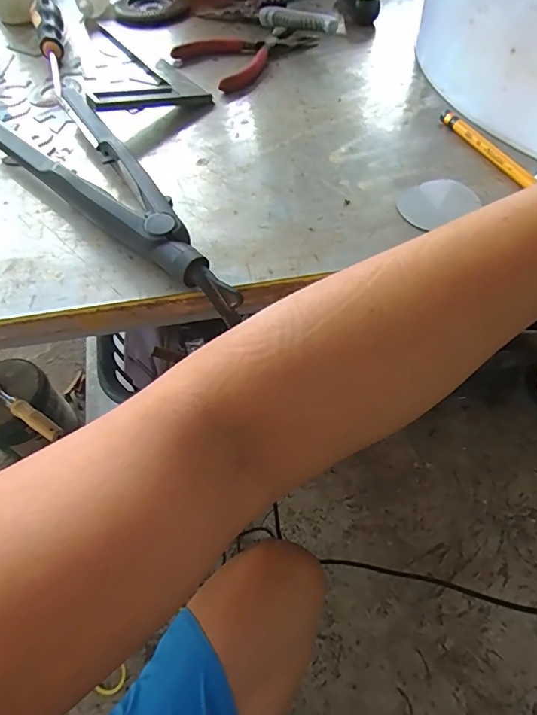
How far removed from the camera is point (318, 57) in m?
0.468

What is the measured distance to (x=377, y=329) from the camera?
0.189 metres

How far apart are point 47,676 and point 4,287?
236 millimetres

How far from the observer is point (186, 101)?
414 millimetres

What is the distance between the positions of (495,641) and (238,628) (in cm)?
57.1

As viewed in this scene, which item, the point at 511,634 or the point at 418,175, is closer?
the point at 418,175

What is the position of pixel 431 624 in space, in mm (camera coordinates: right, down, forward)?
(302, 492, 808)

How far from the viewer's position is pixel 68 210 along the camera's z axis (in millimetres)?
338

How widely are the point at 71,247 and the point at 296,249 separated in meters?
0.162

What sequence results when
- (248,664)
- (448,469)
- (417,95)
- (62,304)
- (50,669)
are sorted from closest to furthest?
1. (50,669)
2. (62,304)
3. (417,95)
4. (248,664)
5. (448,469)

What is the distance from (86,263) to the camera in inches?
12.16

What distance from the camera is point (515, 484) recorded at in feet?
3.086

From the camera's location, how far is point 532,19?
0.306 m

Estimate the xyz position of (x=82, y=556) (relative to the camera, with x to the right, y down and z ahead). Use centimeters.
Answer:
(-6.4, 6.9, 15.3)

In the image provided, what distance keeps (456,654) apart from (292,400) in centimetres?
84.6

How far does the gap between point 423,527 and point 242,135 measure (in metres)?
0.823

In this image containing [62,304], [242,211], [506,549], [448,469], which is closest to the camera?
[62,304]

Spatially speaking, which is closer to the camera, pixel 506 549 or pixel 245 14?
pixel 245 14

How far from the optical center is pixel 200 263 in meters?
0.274

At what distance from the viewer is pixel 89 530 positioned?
6.18 inches

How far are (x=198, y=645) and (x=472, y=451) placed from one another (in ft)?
2.440

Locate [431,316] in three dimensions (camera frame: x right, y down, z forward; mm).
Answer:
(72, -18, 191)

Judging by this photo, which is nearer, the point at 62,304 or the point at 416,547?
the point at 62,304
